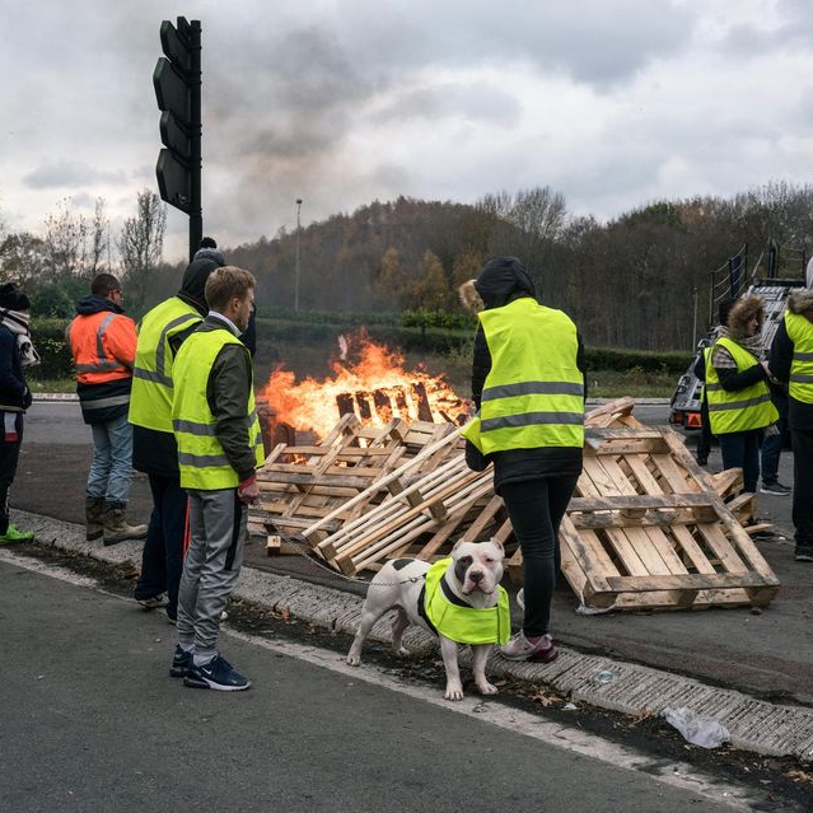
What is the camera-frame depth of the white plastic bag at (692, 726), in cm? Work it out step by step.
Opposite edges: (661, 715), (730, 741)
Real span across the line of sight ~ 27.7 cm
Span in pixels = sqrt((730 - 661)**2 + (741 - 715)**2) = 74 px
Focal length ~ 1120 px
Depth = focal length * real span / span in pixels = 1120 * 27.7 / 74 = 419.2 cm
